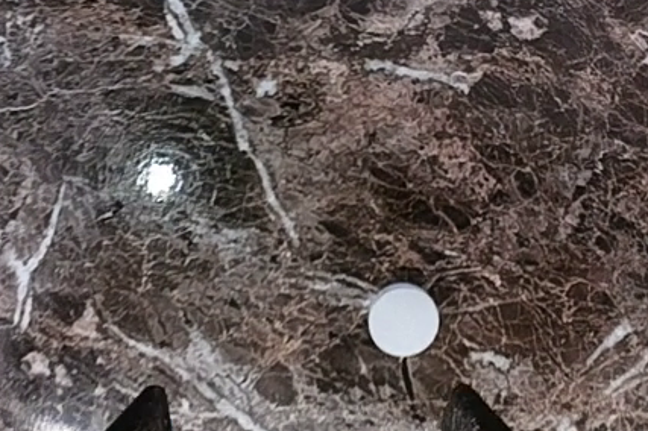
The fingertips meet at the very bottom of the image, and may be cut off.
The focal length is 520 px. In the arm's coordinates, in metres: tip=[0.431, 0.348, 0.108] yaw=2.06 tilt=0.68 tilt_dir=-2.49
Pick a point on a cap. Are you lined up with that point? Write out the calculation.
Cap: at (404, 320)
Where the gripper would land if lowered straight down: (339, 344)
Gap right in the picture ≈ 0.023 m
Gap up in the picture ≈ 0.011 m
Picture right, in the arm's axes = (cos(yaw), sin(yaw)) = (cos(2.06), sin(2.06)) = (-0.470, 0.883)
Picture up, in the arm's axes = (-sin(yaw), cos(yaw)) = (-0.883, -0.470)
Move = gap right · picture right + gap up · picture up = 0.023 · (-0.470, 0.883) + 0.011 · (-0.883, -0.470) = (-0.021, 0.015) m
Target = tip + move = (0.431, 0.348) + (-0.021, 0.015) = (0.410, 0.363) m
Distance to move = √((-0.021)² + 0.015²) = 0.026 m
Lined up (within 0.02 m)? 0.026 ≥ 0.02, so no
